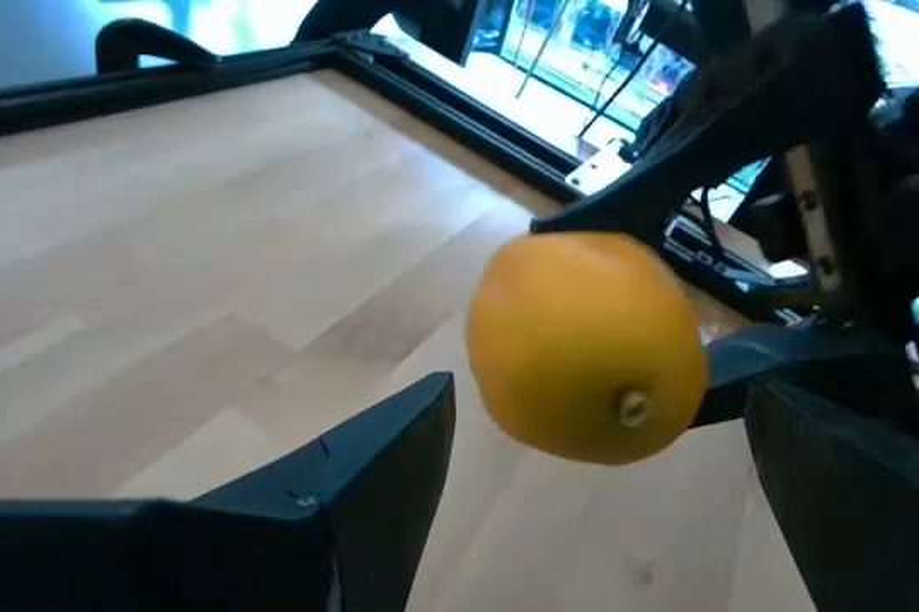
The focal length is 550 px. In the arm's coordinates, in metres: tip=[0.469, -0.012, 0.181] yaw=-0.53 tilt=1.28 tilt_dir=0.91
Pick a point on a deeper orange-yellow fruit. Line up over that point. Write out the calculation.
Deeper orange-yellow fruit: pixel (589, 366)
Going straight down, the gripper lands: below the picture
Offset right in the picture ≈ -0.001 m
Offset up in the picture ≈ 0.010 m
Picture right, in the arm's axes = (cos(yaw), sin(yaw)) = (cos(-0.53), sin(-0.53)) = (0.863, -0.506)
Picture up, in the arm's axes = (-sin(yaw), cos(yaw)) = (0.506, 0.863)
Move = offset right × picture right + offset up × picture up = -0.001 × (0.863, -0.506) + 0.010 × (0.506, 0.863) = (0.004, 0.009) m
Target = tip + move = (0.469, -0.012) + (0.004, 0.009) = (0.473, -0.003) m
Length of the move = √(0.004² + 0.009²) = 0.010 m
Lined up before the move (within 0.02 m)? 0.010 < 0.02, so yes
